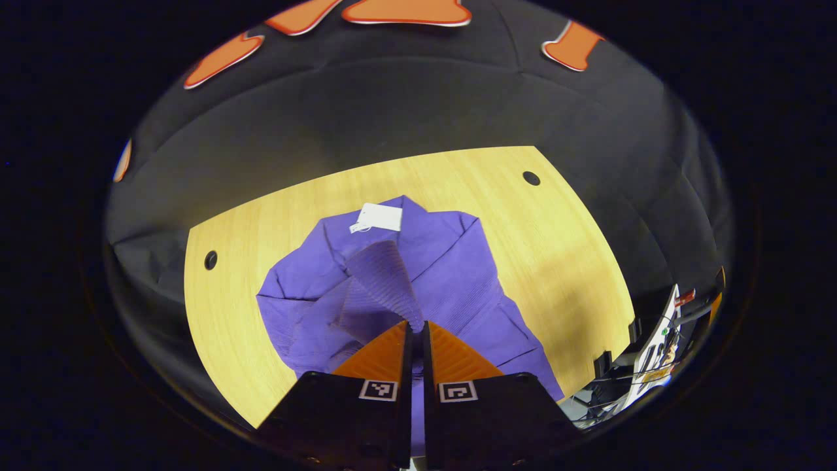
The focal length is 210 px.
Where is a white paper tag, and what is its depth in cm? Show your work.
Location: (377, 217)
Opposite edges: (358, 218), (401, 216)
Span in the image = sqrt((401 - 358)^2 + (218 - 216)^2) = 43 px
True span: about 9.1 cm
Distance from the camera = focal length * true span / span in the image = 210 * 9.1 / 43 = 44.4 cm
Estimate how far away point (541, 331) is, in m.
0.324
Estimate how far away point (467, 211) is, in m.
0.441
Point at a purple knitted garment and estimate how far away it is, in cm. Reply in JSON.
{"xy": [451, 275], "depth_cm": 36.7}
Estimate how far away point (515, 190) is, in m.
0.467
